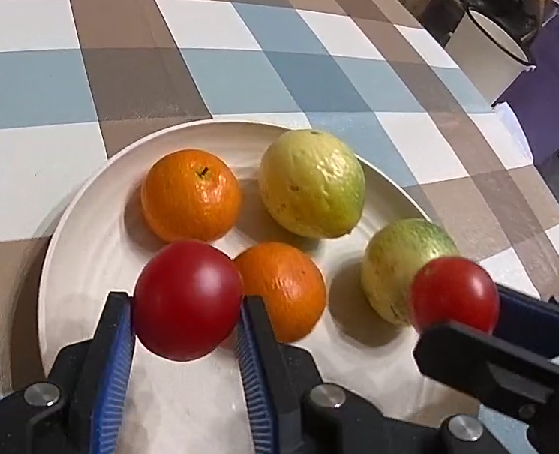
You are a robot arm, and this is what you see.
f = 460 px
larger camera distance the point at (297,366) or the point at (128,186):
The point at (128,186)
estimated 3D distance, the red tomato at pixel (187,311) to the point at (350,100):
30.3 cm
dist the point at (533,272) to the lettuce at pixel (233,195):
Not visible
